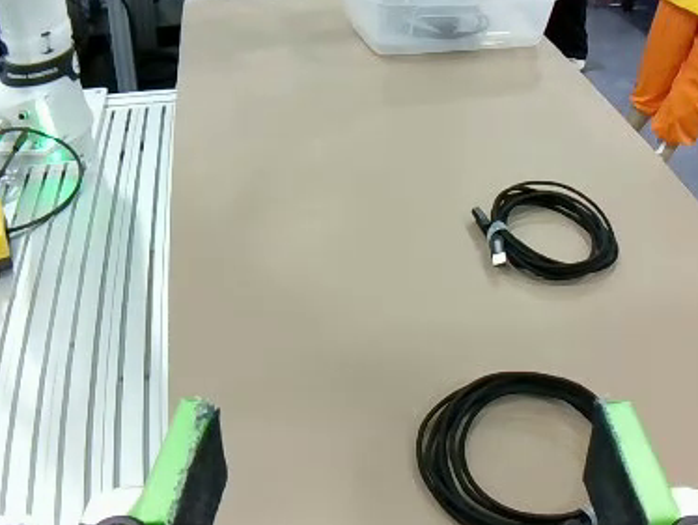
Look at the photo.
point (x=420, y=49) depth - 96 centimetres
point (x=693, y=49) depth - 181 centimetres
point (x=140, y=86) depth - 242 centimetres
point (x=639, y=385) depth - 52 centimetres
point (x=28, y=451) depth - 62 centimetres
